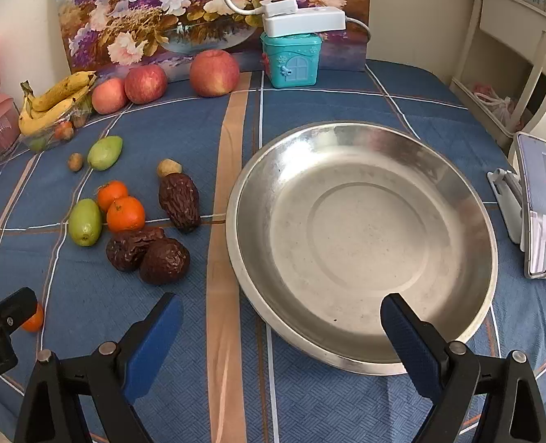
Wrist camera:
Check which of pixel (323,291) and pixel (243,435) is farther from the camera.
Pixel (323,291)
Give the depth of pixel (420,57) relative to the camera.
402 millimeters
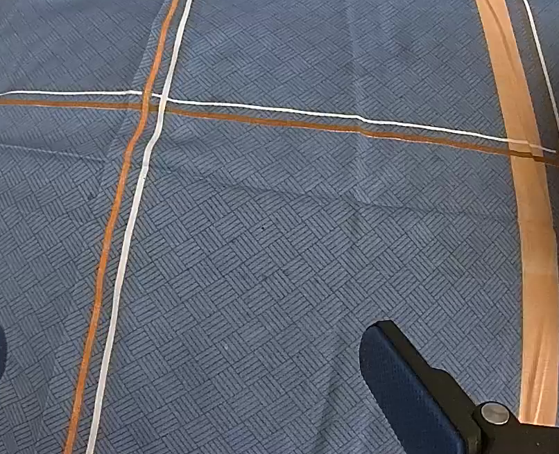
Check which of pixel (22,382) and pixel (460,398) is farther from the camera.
Pixel (22,382)
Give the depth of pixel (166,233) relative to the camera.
187 millimeters
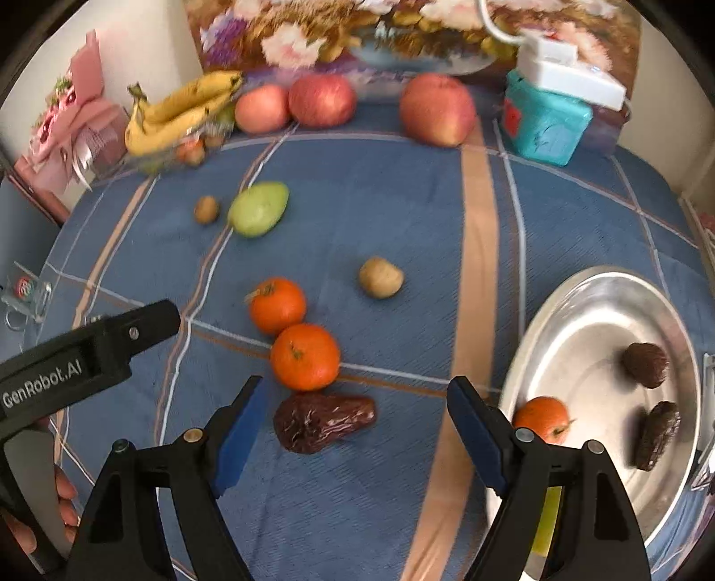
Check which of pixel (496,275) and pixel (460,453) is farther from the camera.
Pixel (496,275)
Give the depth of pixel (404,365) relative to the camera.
160 millimeters
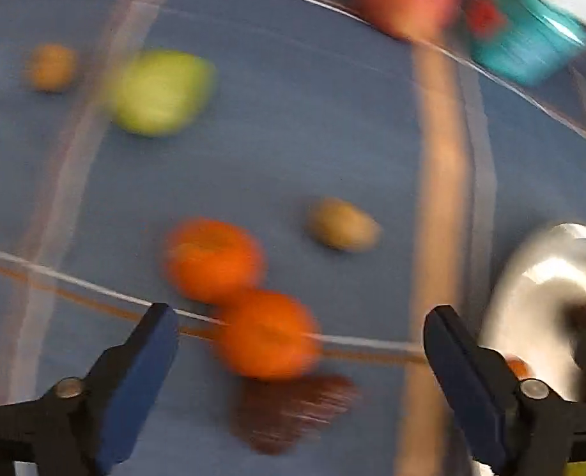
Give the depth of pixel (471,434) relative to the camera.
75 millimeters
